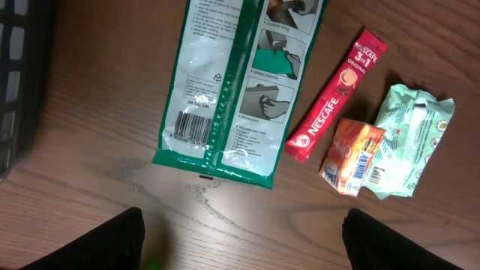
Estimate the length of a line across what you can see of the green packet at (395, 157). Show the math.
Real size ~ 12.8 cm
Opposite edges: (378, 195), (425, 92)
Apparent size = sqrt((425 - 378)**2 + (195 - 92)**2) = 113 px
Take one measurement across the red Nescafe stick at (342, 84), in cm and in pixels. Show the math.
Real size ~ 15.5 cm
Opposite edges: (293, 155), (376, 37)
Apparent size = sqrt((376 - 293)**2 + (155 - 37)**2) = 144 px
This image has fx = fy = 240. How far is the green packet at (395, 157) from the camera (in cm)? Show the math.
Depth = focal length * real size / apparent size = 240 * 12.8 / 113 = 27.2 cm
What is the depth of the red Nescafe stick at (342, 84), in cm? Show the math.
Depth = focal length * real size / apparent size = 240 * 15.5 / 144 = 25.8 cm
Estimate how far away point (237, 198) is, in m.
0.30
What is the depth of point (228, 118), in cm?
25.7
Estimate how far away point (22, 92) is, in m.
0.21
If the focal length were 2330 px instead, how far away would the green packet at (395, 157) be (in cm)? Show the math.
Depth = focal length * real size / apparent size = 2330 * 12.8 / 113 = 263.9 cm
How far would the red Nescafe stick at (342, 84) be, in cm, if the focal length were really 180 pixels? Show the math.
Depth = focal length * real size / apparent size = 180 * 15.5 / 144 = 19.4 cm
